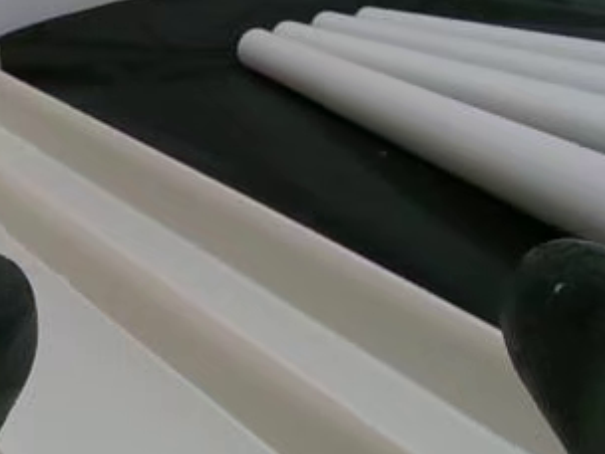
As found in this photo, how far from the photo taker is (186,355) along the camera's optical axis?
0.840ft

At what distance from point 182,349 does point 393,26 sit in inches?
13.45

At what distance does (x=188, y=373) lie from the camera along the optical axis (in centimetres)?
25.0

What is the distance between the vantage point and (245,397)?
0.786ft

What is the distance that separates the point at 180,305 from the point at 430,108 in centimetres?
19.0

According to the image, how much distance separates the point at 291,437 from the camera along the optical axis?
226 mm

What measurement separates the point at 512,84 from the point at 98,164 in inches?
8.59

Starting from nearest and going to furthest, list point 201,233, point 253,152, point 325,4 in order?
point 201,233 < point 253,152 < point 325,4

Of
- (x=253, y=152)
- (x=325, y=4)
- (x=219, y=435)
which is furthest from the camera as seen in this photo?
(x=325, y=4)

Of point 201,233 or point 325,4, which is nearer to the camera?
point 201,233

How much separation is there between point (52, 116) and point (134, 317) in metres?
0.147

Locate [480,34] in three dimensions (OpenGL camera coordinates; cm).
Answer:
(11.1, 12.0, -52.4)

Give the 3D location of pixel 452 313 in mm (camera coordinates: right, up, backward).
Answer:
(44, -26, -244)

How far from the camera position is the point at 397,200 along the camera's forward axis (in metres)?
0.383

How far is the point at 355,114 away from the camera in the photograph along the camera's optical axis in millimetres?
443

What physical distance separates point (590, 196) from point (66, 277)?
0.693 feet

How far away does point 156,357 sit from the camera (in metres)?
0.257

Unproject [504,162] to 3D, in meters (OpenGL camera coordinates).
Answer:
(0.088, 0.028, -0.368)

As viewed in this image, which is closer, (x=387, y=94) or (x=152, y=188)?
(x=152, y=188)

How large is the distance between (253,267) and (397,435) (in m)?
0.088

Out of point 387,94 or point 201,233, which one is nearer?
point 201,233

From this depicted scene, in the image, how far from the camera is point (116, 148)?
35.0cm

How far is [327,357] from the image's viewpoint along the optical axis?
252 millimetres
